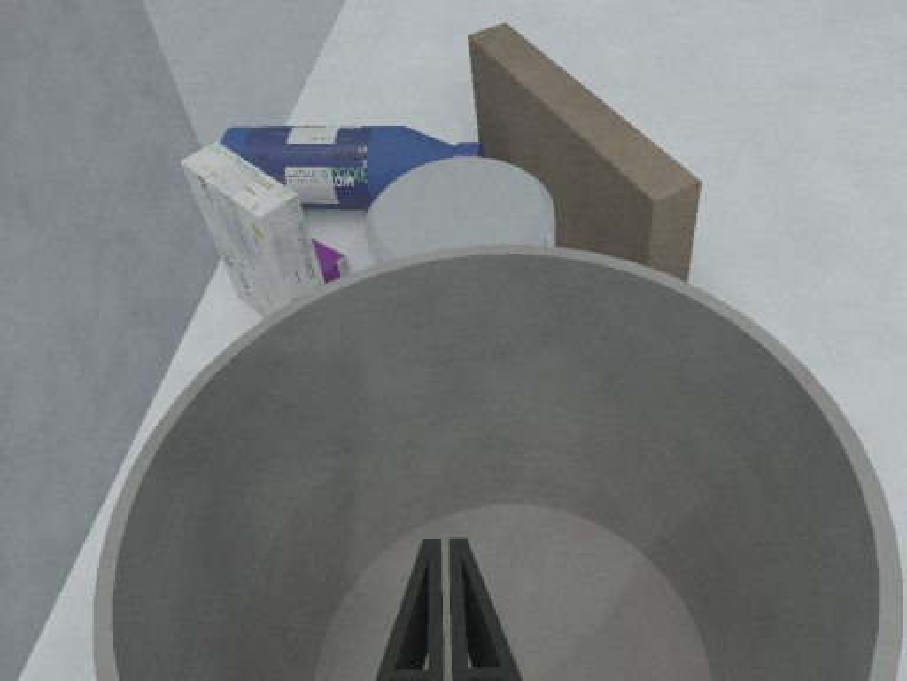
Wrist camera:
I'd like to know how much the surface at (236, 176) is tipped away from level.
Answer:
0°.
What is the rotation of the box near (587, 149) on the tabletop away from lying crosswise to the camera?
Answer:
64°.
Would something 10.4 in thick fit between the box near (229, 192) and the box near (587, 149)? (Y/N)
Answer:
N.
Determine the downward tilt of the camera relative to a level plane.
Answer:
47°.
